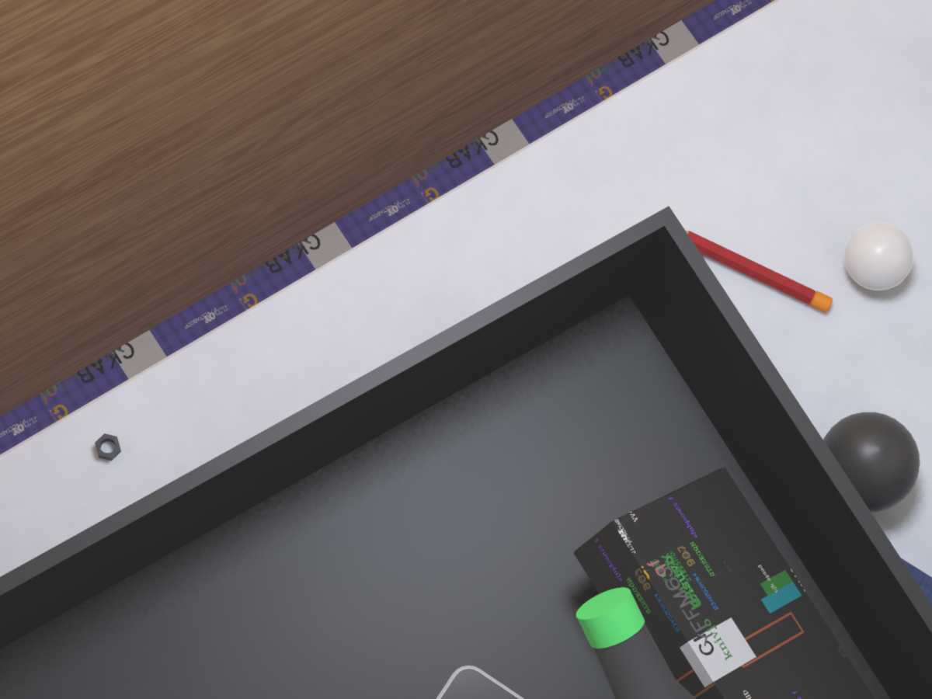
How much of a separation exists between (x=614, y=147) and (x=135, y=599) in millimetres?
389

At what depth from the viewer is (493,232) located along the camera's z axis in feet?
4.485

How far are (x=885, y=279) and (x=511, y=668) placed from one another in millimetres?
313

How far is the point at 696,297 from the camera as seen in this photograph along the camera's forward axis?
1.261 m

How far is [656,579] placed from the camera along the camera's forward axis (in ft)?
4.037

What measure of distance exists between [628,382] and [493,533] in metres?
0.120

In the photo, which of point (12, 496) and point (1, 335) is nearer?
point (12, 496)

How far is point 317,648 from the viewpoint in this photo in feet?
4.204

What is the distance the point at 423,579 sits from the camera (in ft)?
4.261

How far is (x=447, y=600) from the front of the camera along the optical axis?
129.6 centimetres

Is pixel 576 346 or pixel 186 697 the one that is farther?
pixel 576 346

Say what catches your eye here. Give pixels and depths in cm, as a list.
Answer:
- ball (875,457): 128.9 cm

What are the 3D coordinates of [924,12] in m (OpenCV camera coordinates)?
(0.282, -0.208, 1.437)

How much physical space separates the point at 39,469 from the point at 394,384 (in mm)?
217

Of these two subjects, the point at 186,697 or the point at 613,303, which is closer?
the point at 186,697

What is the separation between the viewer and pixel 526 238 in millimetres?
1368

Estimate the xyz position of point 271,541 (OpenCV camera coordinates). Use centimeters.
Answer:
(-10.8, 10.7, 129.7)

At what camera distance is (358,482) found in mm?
1312
